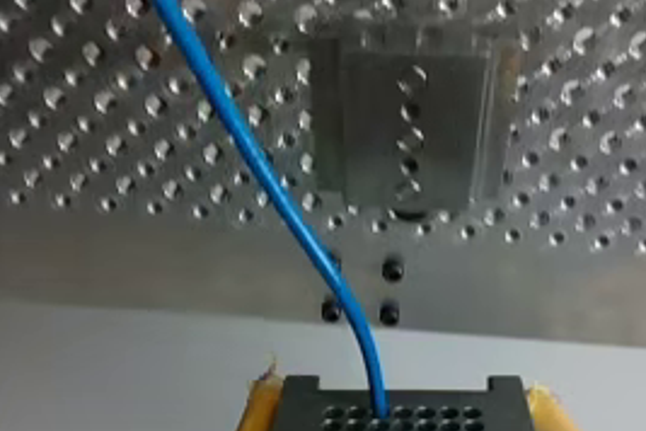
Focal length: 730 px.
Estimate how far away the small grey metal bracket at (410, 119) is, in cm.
16.2
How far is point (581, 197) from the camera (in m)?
0.309
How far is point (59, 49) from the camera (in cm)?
27.3
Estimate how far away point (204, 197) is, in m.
0.318
